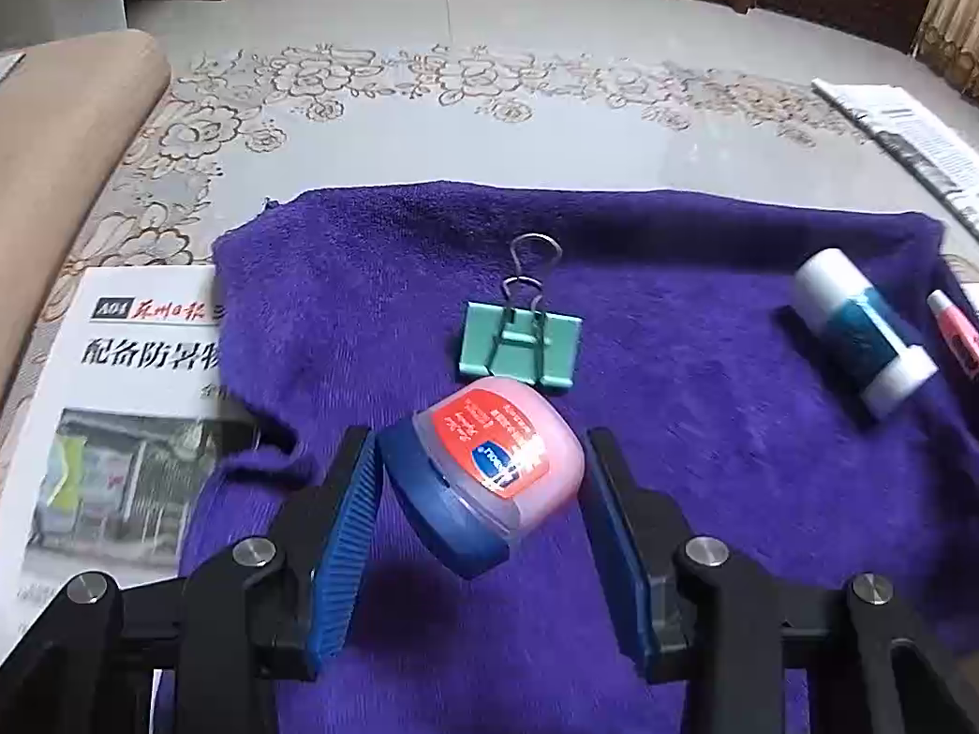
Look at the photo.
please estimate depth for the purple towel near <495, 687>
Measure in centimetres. 13.9 cm.
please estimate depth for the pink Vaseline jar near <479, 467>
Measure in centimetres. 10.8 cm.
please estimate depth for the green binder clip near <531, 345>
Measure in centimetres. 20.7 cm.
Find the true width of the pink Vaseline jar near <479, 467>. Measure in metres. 0.037 m.
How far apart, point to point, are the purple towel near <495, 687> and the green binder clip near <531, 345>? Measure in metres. 0.118 m.
